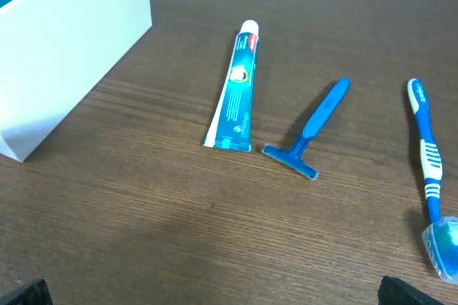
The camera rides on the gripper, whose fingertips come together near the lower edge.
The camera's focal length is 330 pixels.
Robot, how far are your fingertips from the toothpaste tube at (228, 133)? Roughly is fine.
163 millimetres
